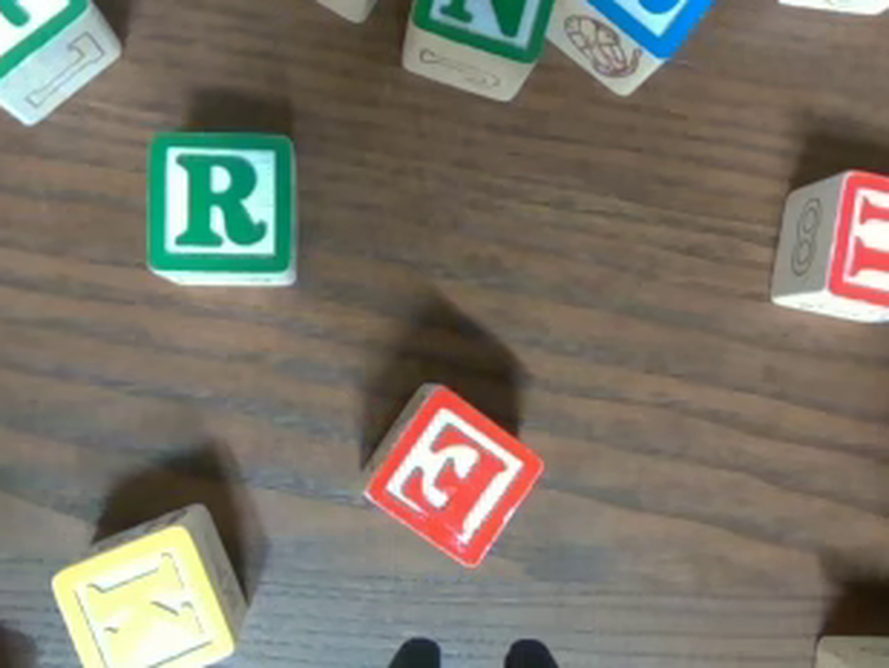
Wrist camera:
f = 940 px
<question>If a robot correctly reported which side of the yellow block at (148, 597) the red-faced block at (453, 473) is on, what did it report, right or left?
A. right
B. left</question>
<answer>A</answer>
<question>When the red-faced block at (453, 473) is pulled away from the yellow block at (148, 597), which side of the red-faced block at (453, 473) goes first, right or left?
A. right
B. left</question>
<answer>A</answer>
